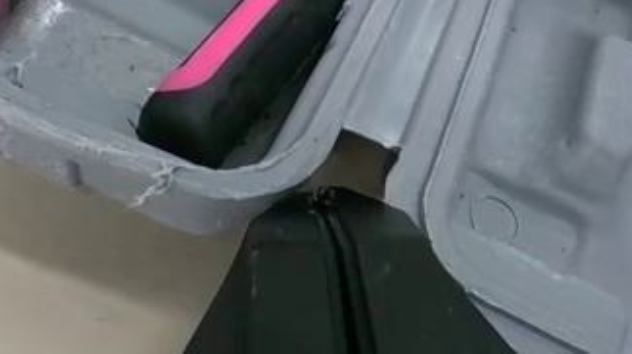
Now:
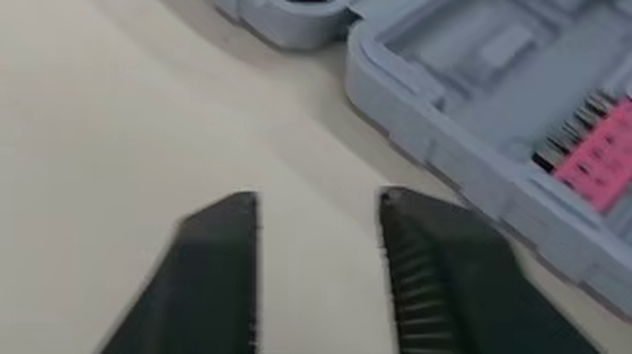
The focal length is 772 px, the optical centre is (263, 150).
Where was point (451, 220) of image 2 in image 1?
on the gripper
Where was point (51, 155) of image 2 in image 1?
out of view
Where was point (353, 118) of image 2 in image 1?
out of view
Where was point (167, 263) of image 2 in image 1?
on the gripper
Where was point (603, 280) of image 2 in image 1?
out of view
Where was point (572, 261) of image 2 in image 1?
out of view
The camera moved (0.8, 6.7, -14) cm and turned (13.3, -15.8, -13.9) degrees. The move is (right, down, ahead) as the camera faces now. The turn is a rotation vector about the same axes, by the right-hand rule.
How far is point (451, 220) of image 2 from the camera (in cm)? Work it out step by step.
In image 1: it moves with the camera, so can't triangulate
Depth ≈ 8.4 cm
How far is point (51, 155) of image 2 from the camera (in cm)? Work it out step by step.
In image 1: out of view, so can't triangulate
Depth ≈ 19.6 cm
